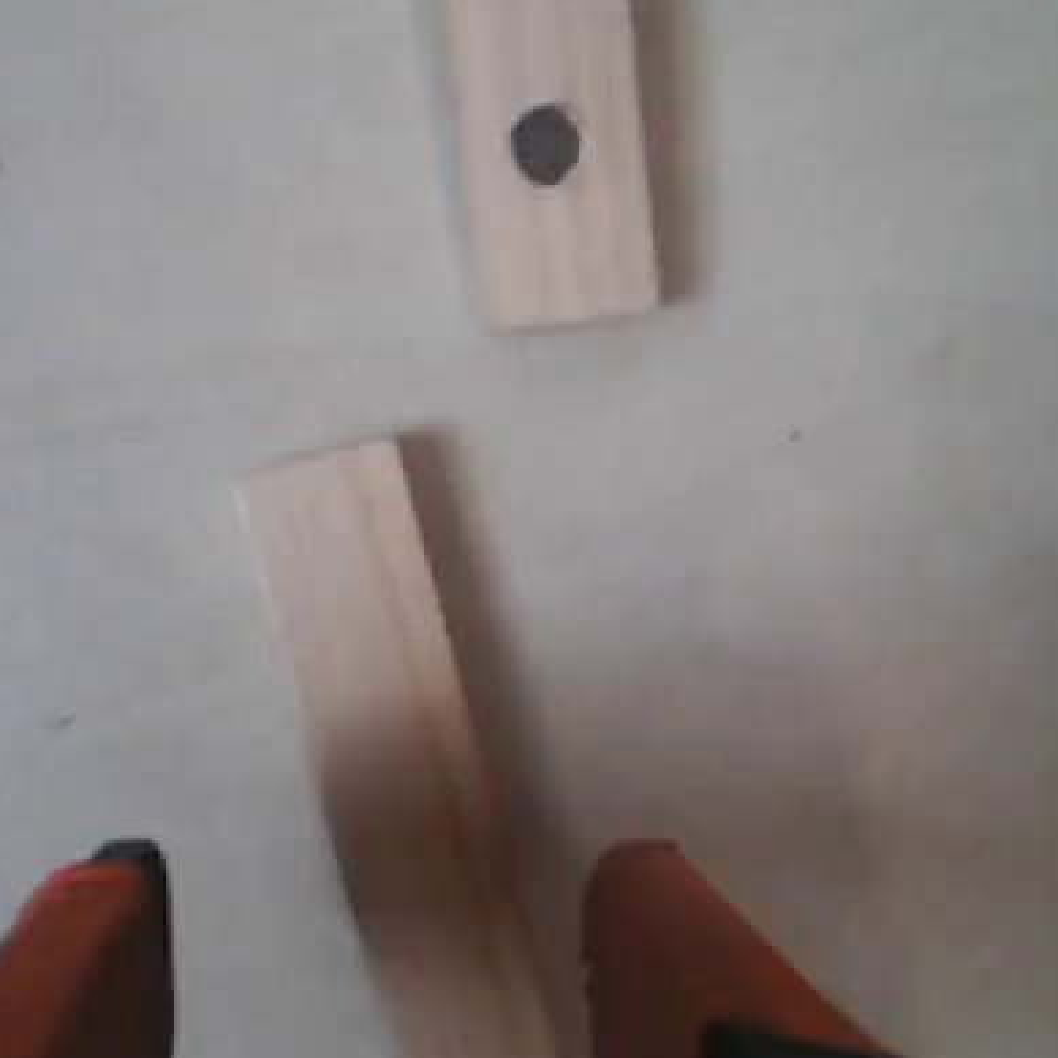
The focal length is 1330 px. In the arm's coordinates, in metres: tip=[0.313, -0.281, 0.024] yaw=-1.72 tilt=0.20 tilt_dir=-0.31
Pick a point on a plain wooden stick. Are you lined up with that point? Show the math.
Plain wooden stick: pixel (395, 806)
Where the gripper would land: (385, 852)
Error right in the picture ≈ 0.001 m
Error up in the picture ≈ 0.004 m
Picture right, in the arm's axes = (cos(yaw), sin(yaw)) = (cos(-1.72), sin(-1.72)) = (-0.149, -0.989)
Picture up, in the arm's axes = (-sin(yaw), cos(yaw)) = (0.989, -0.149)
Move = error right × picture right + error up × picture up = 0.001 × (-0.149, -0.989) + 0.004 × (0.989, -0.149) = (0.004, -0.002) m
New position = tip + move = (0.313, -0.281) + (0.004, -0.002) = (0.317, -0.283) m
Length of the move = √(0.004² + (-0.002)²) = 0.004 m
Lined up (within 0.02 m)? 0.004 < 0.02, so yes
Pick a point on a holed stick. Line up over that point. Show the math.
Holed stick: pixel (550, 153)
Where the gripper would land: (385, 852)
Error right in the picture ≈ 0.016 m
Error up in the picture ≈ 0.070 m
Picture right, in the arm's axes = (cos(yaw), sin(yaw)) = (cos(-1.72), sin(-1.72)) = (-0.149, -0.989)
Picture up, in the arm's axes = (-sin(yaw), cos(yaw)) = (0.989, -0.149)
Move = error right × picture right + error up × picture up = 0.016 × (-0.149, -0.989) + 0.070 × (0.989, -0.149) = (0.067, -0.026) m
New position = tip + move = (0.313, -0.281) + (0.067, -0.026) = (0.380, -0.307) m
Length of the move = √(0.067² + (-0.026)²) = 0.072 m
Lined up before the move (within 0.02 m)? 0.072 ≥ 0.02, so no
